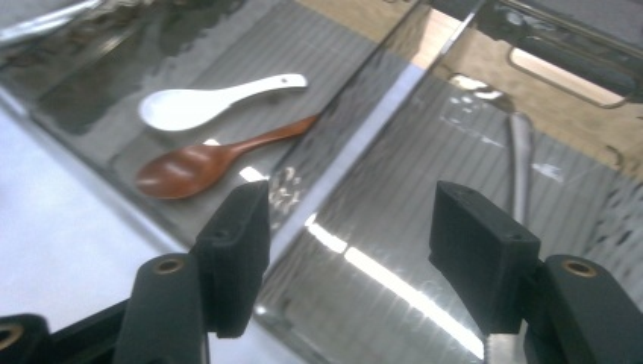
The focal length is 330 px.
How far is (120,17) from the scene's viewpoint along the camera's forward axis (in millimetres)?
268

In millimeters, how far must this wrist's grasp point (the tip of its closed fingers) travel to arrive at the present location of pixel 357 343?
133

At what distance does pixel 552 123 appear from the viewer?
265 mm

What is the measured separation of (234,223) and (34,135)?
0.308m

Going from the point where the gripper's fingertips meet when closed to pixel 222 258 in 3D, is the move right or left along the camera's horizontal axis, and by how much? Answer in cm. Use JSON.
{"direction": "left", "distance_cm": 2.9}

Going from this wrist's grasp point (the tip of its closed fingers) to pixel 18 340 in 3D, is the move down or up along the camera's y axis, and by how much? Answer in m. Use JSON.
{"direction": "down", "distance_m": 0.016}

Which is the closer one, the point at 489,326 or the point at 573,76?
the point at 489,326

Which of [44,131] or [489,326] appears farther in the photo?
[44,131]

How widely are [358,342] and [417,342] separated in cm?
3.7

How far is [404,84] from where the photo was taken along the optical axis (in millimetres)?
287

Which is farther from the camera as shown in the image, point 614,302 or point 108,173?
point 108,173

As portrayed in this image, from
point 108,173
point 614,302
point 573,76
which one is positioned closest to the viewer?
point 614,302

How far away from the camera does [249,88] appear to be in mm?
272

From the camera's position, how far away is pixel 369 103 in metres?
0.256

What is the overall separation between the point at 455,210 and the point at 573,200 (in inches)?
8.55

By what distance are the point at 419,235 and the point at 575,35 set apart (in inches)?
6.68

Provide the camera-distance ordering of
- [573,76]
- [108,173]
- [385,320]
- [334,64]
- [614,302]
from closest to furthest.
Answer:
[614,302] < [385,320] < [573,76] < [108,173] < [334,64]

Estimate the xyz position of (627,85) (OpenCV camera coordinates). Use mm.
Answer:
(208, -67, 223)

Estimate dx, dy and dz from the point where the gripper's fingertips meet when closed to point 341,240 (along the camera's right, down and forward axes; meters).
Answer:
(0.006, 0.032, 0.121)

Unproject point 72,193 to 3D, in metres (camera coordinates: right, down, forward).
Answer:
(-0.195, 0.007, 0.256)

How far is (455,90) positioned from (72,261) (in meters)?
0.329

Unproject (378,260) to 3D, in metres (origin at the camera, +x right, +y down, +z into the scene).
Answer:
(0.040, 0.053, 0.228)

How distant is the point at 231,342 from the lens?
0.211 m

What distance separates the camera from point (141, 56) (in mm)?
290

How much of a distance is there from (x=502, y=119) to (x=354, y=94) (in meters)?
0.140

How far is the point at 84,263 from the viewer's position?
9.21 inches

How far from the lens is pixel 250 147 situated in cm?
25.1
